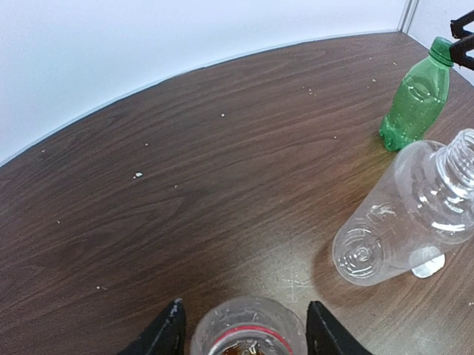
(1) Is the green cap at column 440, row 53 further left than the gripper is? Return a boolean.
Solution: False
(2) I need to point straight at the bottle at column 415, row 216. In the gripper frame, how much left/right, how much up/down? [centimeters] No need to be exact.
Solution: The gripper should go 9 cm to the right and 3 cm up.
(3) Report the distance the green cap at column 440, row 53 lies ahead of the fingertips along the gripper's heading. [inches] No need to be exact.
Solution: Around 6 in to go.
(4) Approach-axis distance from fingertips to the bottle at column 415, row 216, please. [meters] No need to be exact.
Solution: Close to 0.03 m.
